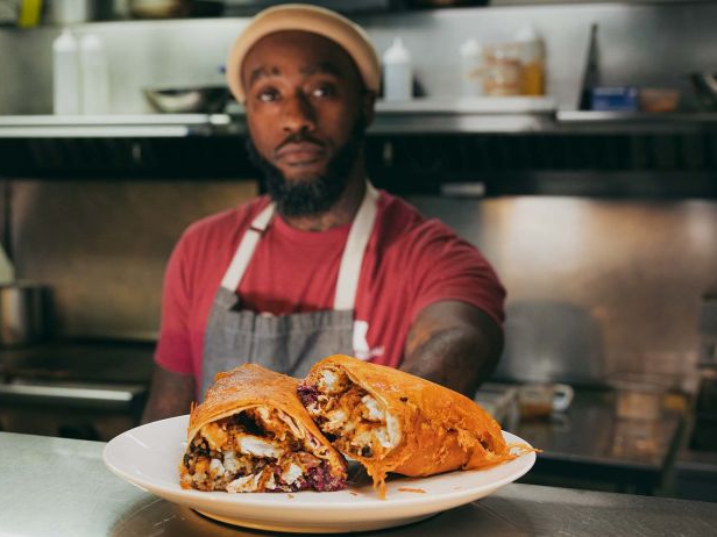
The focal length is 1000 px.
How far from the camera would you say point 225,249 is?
2486 millimetres

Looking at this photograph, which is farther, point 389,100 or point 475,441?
point 389,100

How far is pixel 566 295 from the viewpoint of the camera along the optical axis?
3.77 meters

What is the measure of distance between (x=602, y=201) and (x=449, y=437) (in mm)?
2816

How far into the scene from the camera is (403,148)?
369 centimetres

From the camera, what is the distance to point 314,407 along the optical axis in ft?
3.42

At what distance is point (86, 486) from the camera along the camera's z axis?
1161 mm

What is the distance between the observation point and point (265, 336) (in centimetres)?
229

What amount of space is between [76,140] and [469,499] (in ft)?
11.2

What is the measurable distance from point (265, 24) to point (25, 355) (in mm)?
2183

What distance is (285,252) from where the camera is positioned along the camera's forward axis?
2435 mm

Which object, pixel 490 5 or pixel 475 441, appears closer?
pixel 475 441

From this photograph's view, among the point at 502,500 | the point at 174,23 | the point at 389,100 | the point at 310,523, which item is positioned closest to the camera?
the point at 310,523

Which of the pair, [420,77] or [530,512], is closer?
[530,512]

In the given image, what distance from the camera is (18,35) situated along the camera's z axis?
14.1 feet

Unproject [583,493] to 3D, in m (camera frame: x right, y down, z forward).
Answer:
(0.26, 0.26, 1.18)

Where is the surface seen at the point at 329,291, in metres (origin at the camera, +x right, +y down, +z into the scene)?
(-0.07, 0.05, 2.36)

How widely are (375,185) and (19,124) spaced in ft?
4.49

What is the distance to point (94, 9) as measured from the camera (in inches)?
158

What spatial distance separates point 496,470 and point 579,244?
110 inches

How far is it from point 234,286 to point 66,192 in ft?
7.23

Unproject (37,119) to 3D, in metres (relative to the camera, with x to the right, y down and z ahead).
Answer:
(-1.20, -0.56, 3.70)

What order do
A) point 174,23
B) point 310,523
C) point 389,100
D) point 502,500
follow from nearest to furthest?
point 310,523
point 502,500
point 389,100
point 174,23
